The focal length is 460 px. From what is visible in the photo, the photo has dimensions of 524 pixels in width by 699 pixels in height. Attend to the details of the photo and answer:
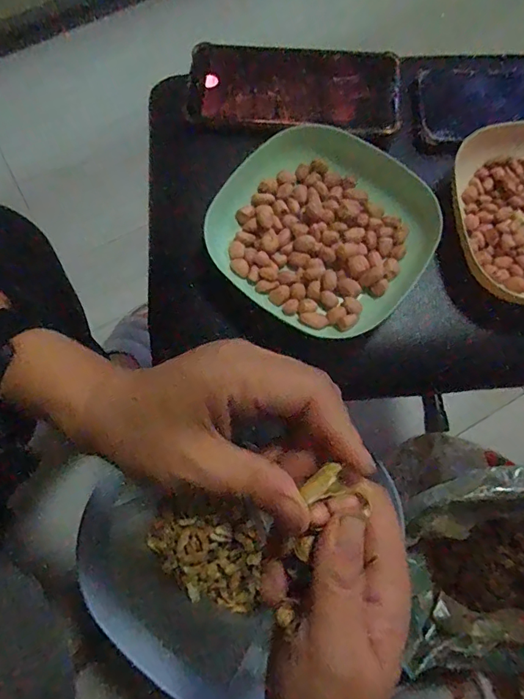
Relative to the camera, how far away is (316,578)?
184mm

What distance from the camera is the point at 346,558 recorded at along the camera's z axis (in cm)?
18.3

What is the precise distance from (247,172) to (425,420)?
1.737 feet

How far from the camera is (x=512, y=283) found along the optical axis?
0.314 m

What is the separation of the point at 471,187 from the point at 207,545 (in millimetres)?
472

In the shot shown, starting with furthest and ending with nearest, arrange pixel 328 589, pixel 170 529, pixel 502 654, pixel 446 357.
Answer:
pixel 170 529, pixel 502 654, pixel 446 357, pixel 328 589

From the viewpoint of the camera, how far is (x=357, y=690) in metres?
0.172

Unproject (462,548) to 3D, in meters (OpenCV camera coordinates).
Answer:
(0.279, 0.276, 0.635)

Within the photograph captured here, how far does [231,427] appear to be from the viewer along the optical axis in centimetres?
19.8

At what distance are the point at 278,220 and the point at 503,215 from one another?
0.528 ft

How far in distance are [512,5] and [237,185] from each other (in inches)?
50.12

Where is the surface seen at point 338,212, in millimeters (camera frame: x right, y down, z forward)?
(54, -96, 322)

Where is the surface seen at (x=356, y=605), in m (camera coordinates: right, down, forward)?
(0.038, 0.101, 0.181)

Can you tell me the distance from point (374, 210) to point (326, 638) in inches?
10.41

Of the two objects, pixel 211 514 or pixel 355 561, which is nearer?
pixel 355 561

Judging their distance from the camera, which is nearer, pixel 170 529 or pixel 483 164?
pixel 483 164

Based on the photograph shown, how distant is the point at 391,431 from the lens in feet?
2.457

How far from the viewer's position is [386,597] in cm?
18.6

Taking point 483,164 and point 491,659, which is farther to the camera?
point 491,659

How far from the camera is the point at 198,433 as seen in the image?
197mm

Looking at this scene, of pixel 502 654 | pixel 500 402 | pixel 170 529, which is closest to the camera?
pixel 502 654

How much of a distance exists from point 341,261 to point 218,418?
0.163 m

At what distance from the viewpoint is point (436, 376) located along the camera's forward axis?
33.7 centimetres
